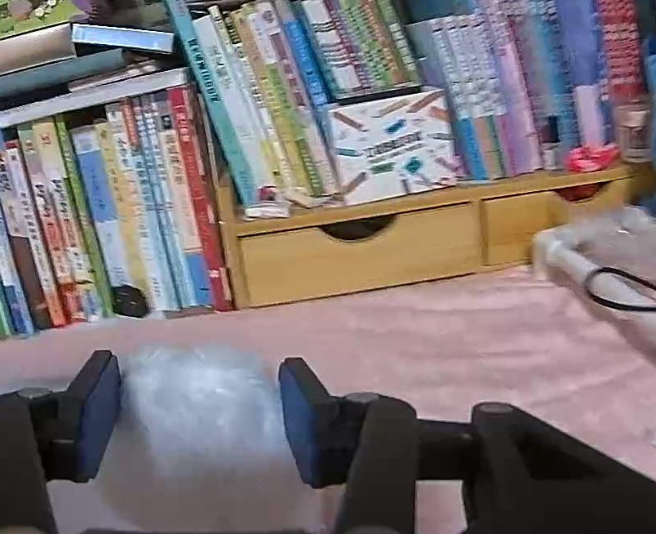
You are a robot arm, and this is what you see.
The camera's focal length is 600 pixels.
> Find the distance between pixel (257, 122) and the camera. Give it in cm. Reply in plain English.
The z-distance from the camera to pixel (257, 122) is 62.0 cm.
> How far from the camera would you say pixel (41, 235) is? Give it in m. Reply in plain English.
Pixel (41, 235) has a depth from the camera of 0.598 m.
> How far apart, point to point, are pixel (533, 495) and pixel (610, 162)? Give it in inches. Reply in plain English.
The direct distance between pixel (533, 495) and pixel (610, 162) works out to 24.5 in.
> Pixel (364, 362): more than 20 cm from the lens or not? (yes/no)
yes
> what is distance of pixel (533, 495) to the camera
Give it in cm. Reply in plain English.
The estimated depth of pixel (533, 495) from the camera is 6.7 cm.
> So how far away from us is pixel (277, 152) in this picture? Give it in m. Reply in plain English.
In camera coordinates, pixel (277, 152) has a depth of 0.636 m.
